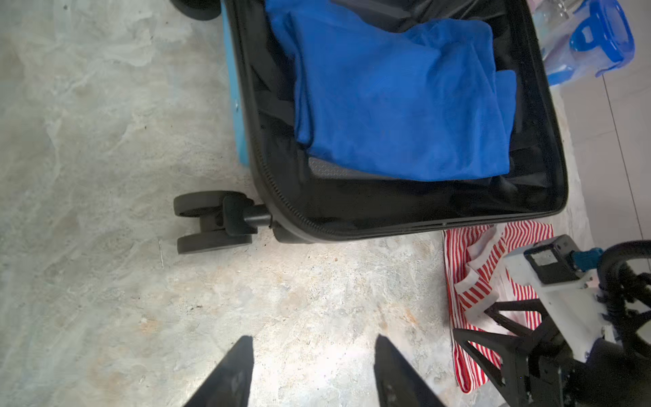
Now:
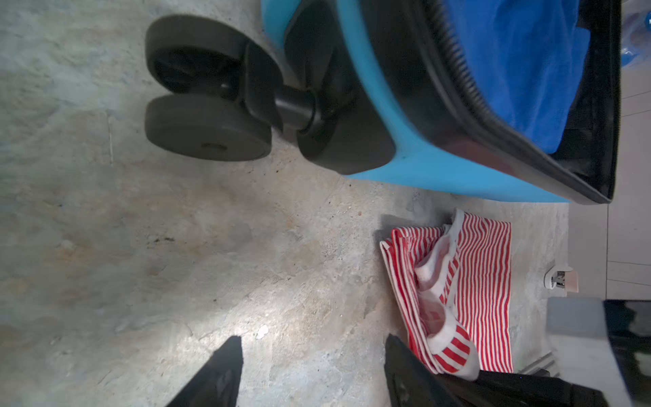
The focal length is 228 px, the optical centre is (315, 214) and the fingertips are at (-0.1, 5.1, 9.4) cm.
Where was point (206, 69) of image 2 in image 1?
[205, 211]
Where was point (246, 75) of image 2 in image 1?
[224, 215]
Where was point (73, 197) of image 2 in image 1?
[145, 292]
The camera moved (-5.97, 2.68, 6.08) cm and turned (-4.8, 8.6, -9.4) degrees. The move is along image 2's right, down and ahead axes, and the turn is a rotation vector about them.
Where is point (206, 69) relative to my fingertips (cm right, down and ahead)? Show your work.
Same point in image 1: (205, 211)
Lens distortion: small, but non-square pixels can throw off triangulation
Depth ~ 10.0 cm
Right of the camera ~ -4.8 cm
Down from the camera ~ -6.0 cm
From the fingertips = (right, down, depth) - fingertips = (-4.8, -6.0, 10.0) - (-0.1, 5.1, 9.4) = (-4.7, -11.1, 0.6) cm
Between the fingers? no
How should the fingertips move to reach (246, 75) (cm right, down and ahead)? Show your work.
Same point in image 1: (224, 215)
Lens distortion: small, but non-square pixels can throw off triangulation
Depth ~ 9.1 cm
Right of the camera ~ -2.8 cm
Down from the camera ~ -5.2 cm
From the fingertips = (right, down, depth) - fingertips = (-2.8, -5.2, 9.1) - (-0.1, 5.1, 9.4) = (-2.7, -10.3, -0.3) cm
Between the fingers? no
